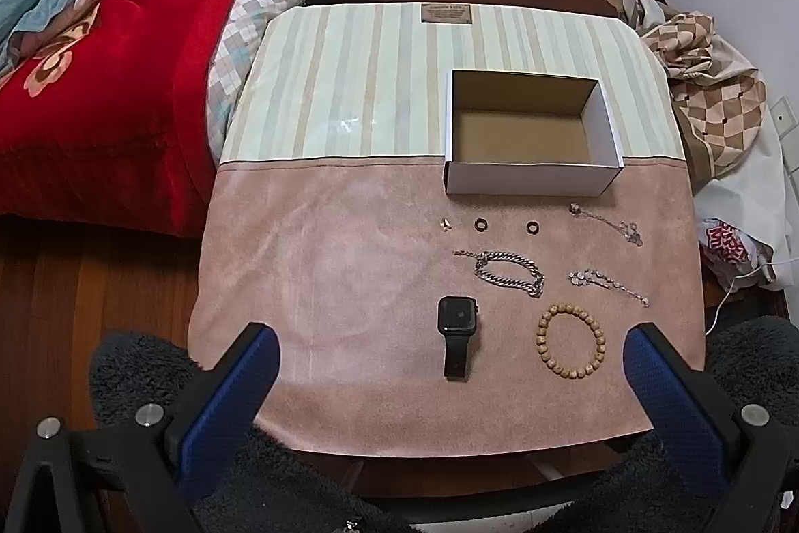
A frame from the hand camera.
Suppose the planner mirrors the frame horizontally. Which side, left or right, holds the checkered cloth bag at pixel (711, 96)?
Answer:
left
Hit the checkered cloth bag at pixel (711, 96) from its right side, as seen in the image: would it move toward the picture's middle?
Answer:
yes
